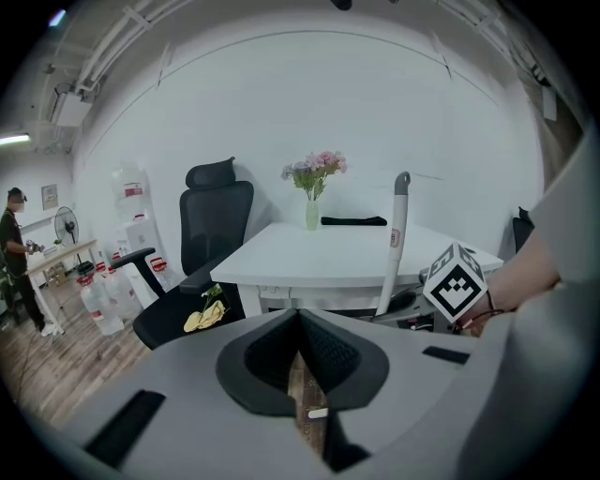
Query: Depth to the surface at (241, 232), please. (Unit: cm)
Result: 70.2cm
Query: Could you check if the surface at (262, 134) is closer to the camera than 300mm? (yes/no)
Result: No
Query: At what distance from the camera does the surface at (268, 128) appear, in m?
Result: 0.674m
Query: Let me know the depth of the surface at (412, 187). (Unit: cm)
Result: 71.0cm
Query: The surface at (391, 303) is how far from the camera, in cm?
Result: 25.1cm
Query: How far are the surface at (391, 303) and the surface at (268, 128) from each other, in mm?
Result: 950mm
